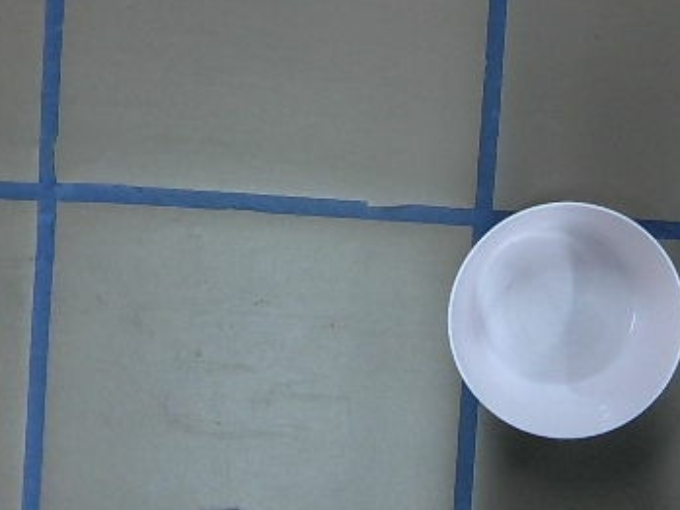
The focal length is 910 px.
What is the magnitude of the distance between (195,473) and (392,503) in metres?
0.112

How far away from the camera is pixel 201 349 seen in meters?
0.527

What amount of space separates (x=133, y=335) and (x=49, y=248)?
0.220 feet

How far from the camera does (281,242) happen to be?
514 millimetres

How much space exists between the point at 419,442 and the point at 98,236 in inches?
8.37

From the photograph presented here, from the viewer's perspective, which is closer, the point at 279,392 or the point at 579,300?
the point at 579,300

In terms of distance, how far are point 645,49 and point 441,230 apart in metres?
0.149

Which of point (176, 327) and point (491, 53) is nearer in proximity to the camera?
point (491, 53)

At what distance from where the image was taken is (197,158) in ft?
1.686

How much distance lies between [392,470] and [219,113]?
22.1 centimetres

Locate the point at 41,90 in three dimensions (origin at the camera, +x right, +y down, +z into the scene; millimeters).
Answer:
(-163, -91, 520)

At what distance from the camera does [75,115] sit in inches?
20.48

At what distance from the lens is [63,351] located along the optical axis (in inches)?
21.17

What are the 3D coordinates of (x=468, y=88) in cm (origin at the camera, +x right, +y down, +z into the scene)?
(7.0, -9.1, 48.9)

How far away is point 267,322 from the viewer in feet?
1.706

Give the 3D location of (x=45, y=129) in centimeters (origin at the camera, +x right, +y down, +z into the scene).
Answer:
(-16.1, -7.0, 52.3)

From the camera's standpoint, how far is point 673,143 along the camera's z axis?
1.568 feet

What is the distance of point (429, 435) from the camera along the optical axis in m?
0.516

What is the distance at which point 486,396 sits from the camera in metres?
0.473

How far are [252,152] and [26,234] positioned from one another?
0.134 metres

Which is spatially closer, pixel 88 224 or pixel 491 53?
pixel 491 53
